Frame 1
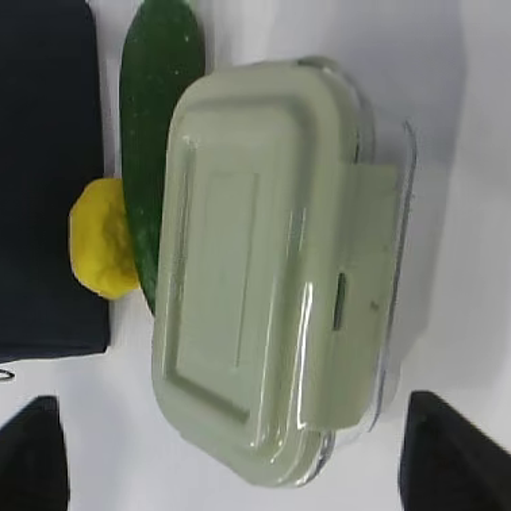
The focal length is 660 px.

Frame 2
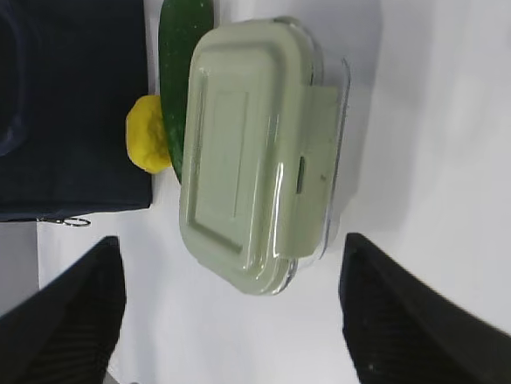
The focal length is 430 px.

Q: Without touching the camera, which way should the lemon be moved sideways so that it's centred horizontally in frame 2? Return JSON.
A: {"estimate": "right"}
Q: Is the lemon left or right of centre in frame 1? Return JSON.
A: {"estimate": "left"}
